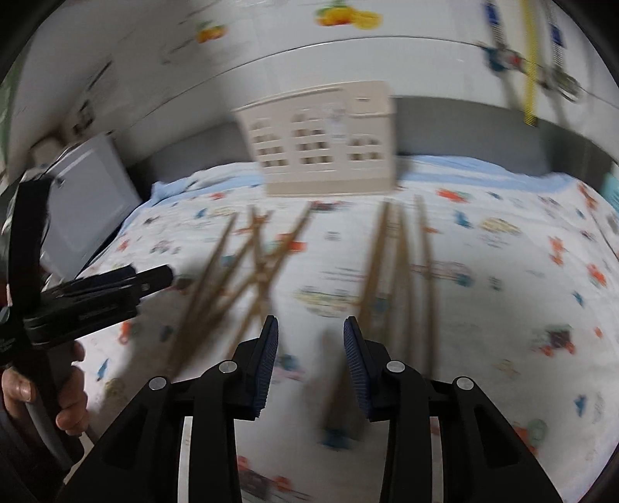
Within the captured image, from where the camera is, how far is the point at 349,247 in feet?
0.760

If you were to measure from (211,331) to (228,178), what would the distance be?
334mm

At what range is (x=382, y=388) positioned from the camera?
6.5cm

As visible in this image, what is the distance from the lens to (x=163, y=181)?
0.507 metres

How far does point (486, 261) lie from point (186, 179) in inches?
22.40

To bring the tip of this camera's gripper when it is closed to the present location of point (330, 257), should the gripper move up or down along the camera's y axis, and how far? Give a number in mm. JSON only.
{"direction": "up", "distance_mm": 42}

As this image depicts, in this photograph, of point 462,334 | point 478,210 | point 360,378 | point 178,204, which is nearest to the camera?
point 360,378

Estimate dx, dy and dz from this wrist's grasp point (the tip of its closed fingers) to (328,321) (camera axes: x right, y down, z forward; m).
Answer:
(0.014, 0.008, 0.051)

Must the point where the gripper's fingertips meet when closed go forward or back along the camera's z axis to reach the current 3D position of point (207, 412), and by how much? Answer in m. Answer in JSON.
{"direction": "back", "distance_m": 0.079}

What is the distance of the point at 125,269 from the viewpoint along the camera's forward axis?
201 millimetres

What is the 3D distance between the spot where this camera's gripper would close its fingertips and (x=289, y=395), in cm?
5.7

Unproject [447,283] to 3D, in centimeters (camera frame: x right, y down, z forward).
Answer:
(11.7, 1.7, 17.6)

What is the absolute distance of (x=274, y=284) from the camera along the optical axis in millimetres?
220

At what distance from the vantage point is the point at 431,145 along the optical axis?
0.320 meters

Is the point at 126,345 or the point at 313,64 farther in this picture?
the point at 313,64

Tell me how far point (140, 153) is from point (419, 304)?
717mm

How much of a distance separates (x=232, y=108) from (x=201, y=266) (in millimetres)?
323

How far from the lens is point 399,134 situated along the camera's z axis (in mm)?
324

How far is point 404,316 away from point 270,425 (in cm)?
12.3

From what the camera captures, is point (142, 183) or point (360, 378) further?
point (142, 183)

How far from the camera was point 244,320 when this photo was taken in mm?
196

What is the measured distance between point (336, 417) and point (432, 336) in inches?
3.45

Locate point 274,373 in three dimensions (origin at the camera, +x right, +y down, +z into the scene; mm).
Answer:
(-25, 79, 158)

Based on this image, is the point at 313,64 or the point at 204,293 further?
the point at 313,64

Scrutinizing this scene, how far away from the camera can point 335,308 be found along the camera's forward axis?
187 millimetres

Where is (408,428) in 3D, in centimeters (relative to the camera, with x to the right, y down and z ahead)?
(2.5, 4.2, 4.6)

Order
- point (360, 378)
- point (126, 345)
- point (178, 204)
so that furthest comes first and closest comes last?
1. point (178, 204)
2. point (126, 345)
3. point (360, 378)
